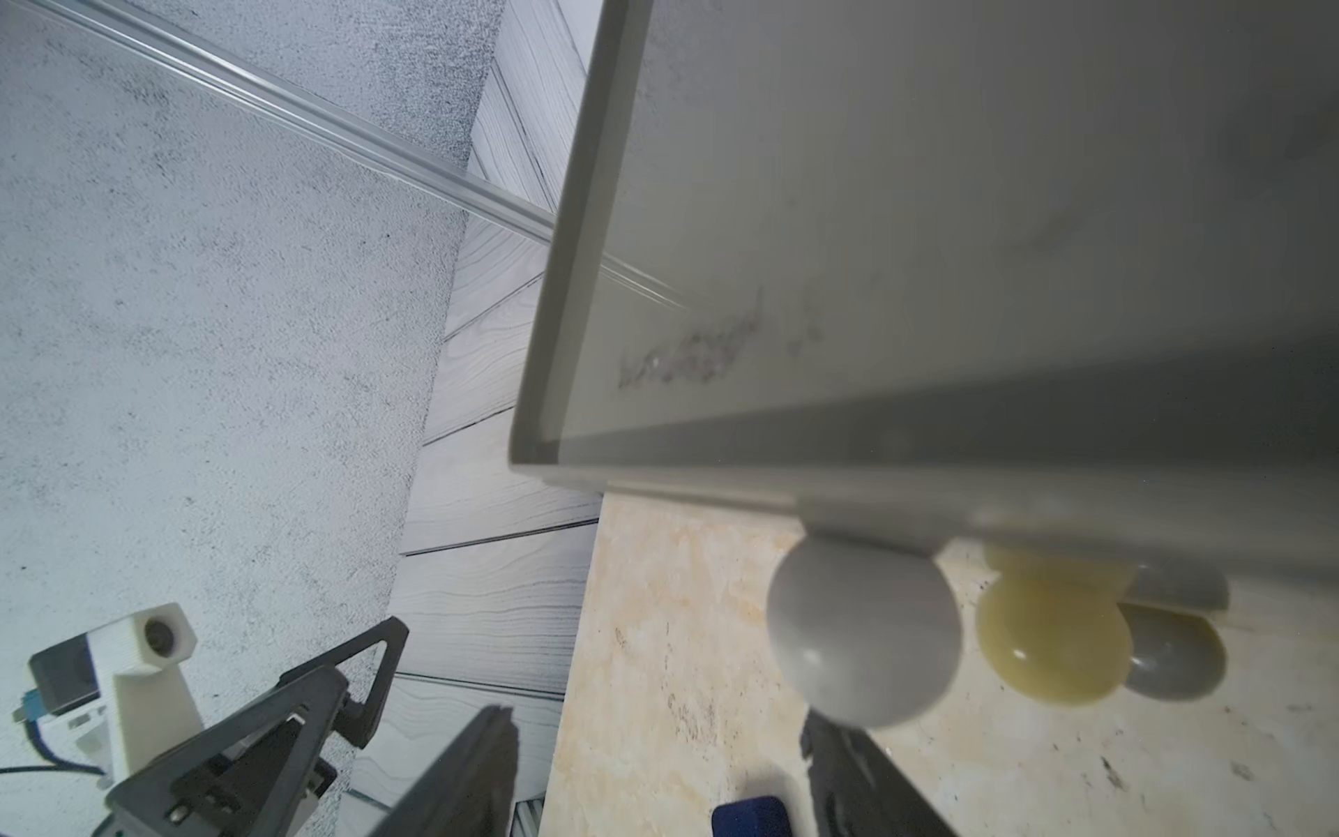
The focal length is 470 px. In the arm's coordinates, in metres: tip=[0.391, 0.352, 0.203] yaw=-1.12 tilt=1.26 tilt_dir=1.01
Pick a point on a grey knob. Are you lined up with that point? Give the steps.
Grey knob: pixel (1173, 660)
Spot straight below the gripper: (1073, 714)
Offset right in the picture ~ 0.044 m
Offset up in the picture ~ 0.014 m
Picture right, in the arm's axes = (cos(yaw), sin(yaw)) = (cos(-1.12), sin(-1.12)) = (0.436, -0.900)
Picture up, in the arm's axes = (-sin(yaw), cos(yaw)) = (0.900, 0.436)
Move = offset right * picture right + offset up * picture up = 0.044 * (0.436, -0.900) + 0.014 * (0.900, 0.436) = (0.032, -0.033) m
Target = tip + move = (0.391, 0.352) + (0.032, -0.033) = (0.423, 0.319) m
Distance to move = sqrt(0.032**2 + (-0.033)**2) = 0.046 m
Lined up (within 0.02 m)? 0.046 >= 0.02, so no
